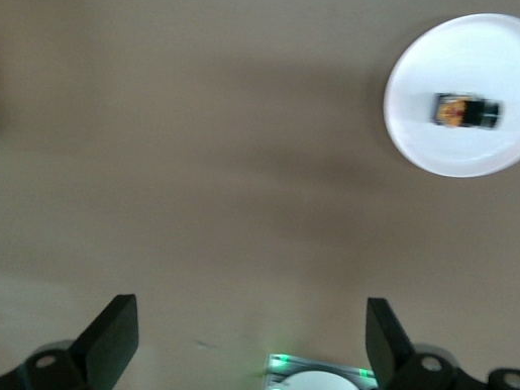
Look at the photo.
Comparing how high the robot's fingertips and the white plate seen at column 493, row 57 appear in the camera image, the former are lower.
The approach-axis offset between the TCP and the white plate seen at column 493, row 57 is 28.2 cm.
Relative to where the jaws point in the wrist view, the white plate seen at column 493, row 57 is 14.8 cm up.
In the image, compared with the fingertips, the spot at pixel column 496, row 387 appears lower.
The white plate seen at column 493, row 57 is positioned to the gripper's right.
